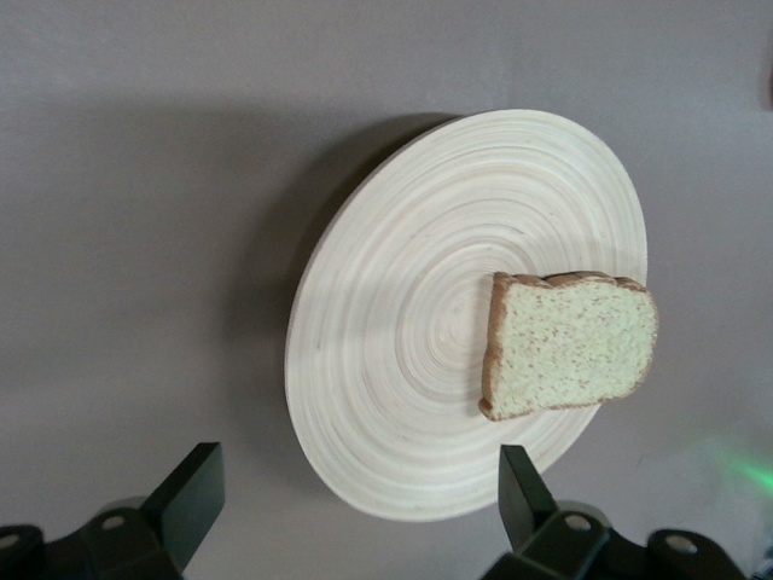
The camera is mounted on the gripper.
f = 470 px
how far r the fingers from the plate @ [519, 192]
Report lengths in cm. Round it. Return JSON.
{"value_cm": 23}
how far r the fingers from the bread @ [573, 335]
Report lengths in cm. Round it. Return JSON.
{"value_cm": 26}
